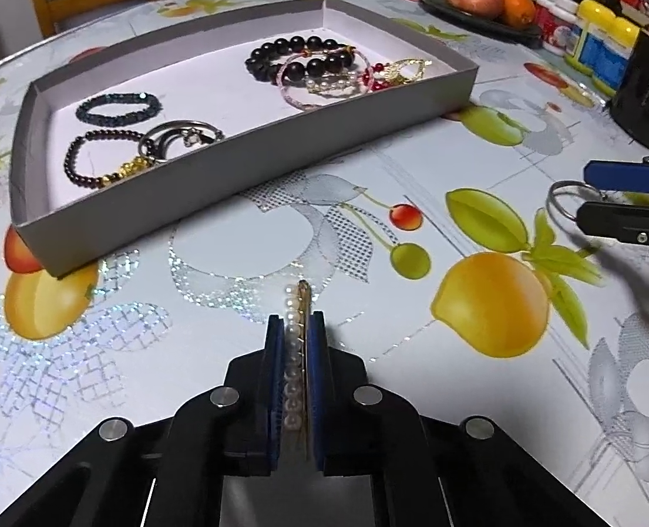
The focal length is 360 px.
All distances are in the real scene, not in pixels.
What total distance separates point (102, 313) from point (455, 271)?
0.154 m

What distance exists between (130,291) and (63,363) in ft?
0.143

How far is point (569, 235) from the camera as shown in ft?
0.571

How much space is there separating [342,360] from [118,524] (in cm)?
6.8

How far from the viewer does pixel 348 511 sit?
9.7 cm

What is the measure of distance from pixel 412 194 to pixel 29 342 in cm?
19.9

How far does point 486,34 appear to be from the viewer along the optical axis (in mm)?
386

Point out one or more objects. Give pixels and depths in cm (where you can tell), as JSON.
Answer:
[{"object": "pink bangle", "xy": [328, 85]}, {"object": "pearl hair clip", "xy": [295, 361]}, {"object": "large dark bead bracelet", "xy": [298, 56]}, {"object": "small dark bead bracelet", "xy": [119, 109]}, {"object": "grey tray", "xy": [239, 156], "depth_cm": 15.1}]

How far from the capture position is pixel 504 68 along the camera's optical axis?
1.027 feet

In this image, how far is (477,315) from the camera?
0.468ft

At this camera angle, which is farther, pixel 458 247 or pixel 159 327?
pixel 458 247

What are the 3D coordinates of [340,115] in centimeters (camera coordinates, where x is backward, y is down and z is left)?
(-17.0, -7.3, -0.9)

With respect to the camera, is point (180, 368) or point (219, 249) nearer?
point (180, 368)

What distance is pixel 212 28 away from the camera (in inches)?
10.16

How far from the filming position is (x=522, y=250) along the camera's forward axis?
16.5 cm

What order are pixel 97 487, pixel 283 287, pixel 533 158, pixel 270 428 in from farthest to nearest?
pixel 533 158
pixel 283 287
pixel 270 428
pixel 97 487

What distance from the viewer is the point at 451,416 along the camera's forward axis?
0.117m

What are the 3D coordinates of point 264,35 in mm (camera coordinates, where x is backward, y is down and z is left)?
(-291, -216, 54)
